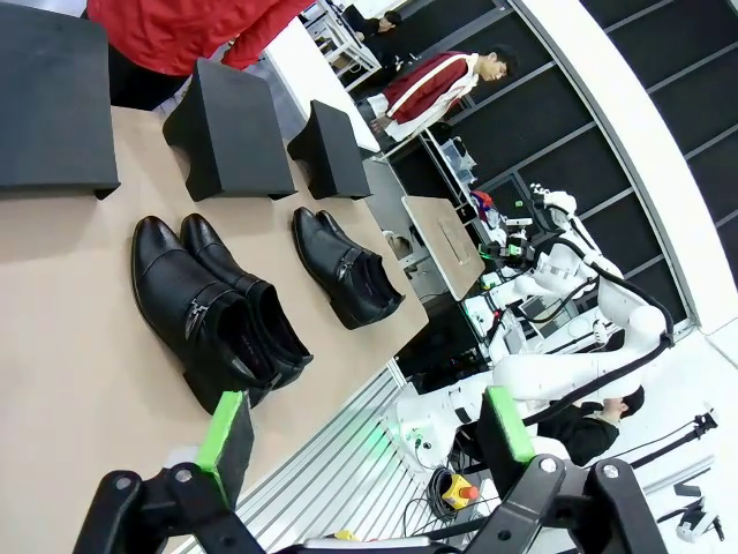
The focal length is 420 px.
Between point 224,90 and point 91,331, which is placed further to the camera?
point 224,90

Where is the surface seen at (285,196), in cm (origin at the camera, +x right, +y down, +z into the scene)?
(-17.6, -18.4, 86.5)

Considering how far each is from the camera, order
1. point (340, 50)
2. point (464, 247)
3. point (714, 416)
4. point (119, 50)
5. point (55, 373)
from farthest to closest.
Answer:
point (340, 50) > point (464, 247) > point (119, 50) > point (714, 416) > point (55, 373)

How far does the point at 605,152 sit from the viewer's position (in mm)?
3853

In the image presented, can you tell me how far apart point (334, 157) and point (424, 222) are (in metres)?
1.27

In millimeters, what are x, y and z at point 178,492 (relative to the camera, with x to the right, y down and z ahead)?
(-47, 52, 88)

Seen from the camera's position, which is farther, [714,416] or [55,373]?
[714,416]

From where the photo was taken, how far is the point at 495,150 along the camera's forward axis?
173.43 inches

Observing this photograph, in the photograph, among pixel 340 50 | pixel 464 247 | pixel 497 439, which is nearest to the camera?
pixel 497 439

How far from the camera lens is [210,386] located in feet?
1.45

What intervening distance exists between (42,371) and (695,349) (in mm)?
4918

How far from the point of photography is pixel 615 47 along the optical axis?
3339 mm

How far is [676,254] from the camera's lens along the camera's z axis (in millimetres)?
3595

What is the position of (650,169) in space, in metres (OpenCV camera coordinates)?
(2.924, -1.182, 3.531)

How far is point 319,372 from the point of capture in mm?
688

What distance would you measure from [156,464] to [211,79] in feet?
1.90

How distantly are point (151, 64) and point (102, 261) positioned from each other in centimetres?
54.2

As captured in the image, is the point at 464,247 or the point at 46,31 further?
the point at 464,247

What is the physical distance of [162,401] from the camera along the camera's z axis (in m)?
0.42

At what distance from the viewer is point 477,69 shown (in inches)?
91.92

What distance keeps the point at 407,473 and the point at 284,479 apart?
41.7 cm

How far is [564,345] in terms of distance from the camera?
321.4 cm

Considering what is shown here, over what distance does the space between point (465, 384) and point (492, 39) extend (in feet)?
14.64
